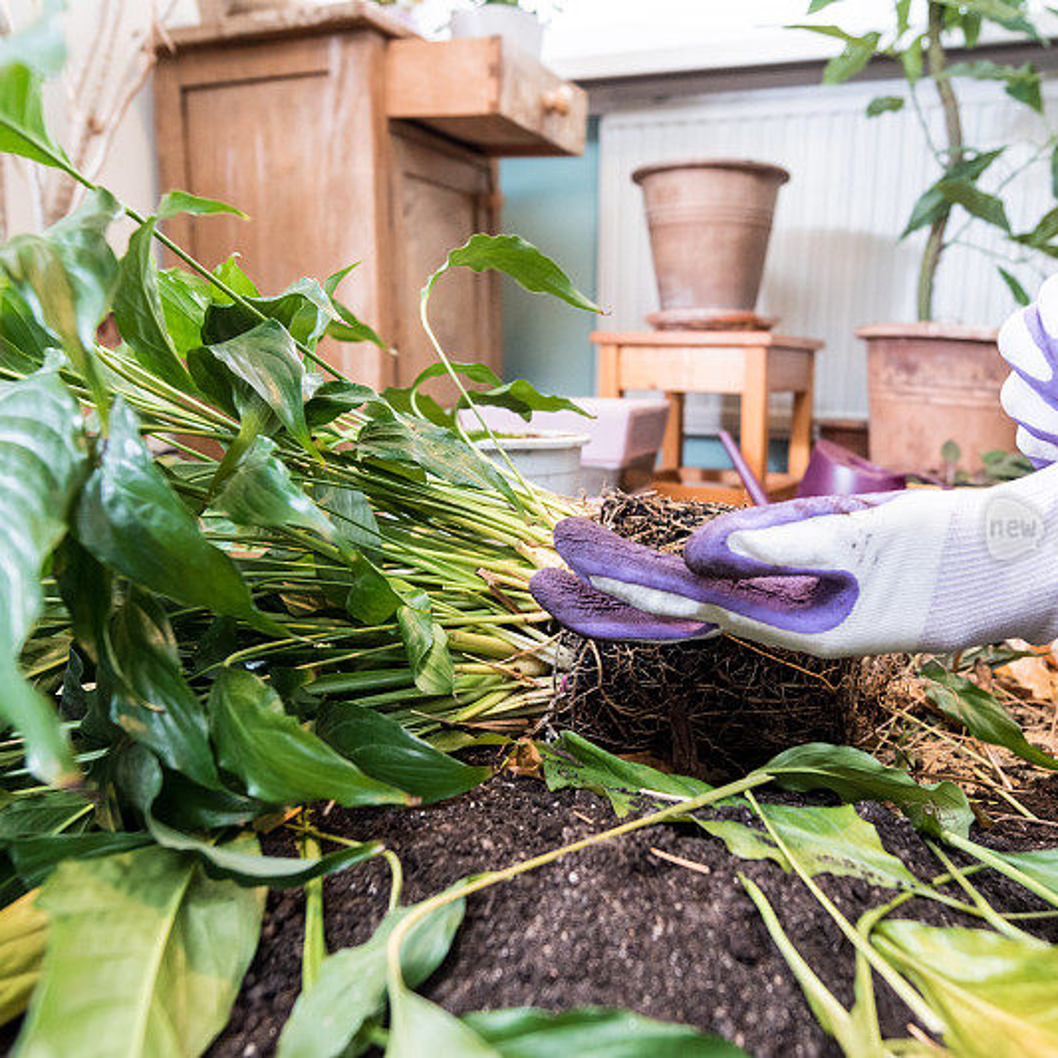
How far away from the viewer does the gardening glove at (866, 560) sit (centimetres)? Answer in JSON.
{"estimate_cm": 41.0}
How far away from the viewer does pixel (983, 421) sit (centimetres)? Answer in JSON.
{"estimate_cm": 120.1}
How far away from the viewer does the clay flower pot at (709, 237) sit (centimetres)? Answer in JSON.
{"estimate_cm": 129.9}
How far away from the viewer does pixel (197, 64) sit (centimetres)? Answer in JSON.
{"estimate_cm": 108.8}
